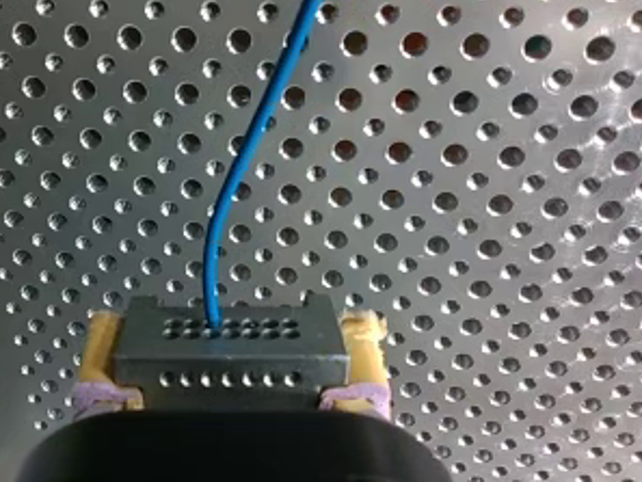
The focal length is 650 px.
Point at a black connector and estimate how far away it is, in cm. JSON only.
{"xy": [230, 366], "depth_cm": 11.2}
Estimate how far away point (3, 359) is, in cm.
33.4
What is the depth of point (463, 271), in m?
0.270
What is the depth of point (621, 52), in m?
0.216
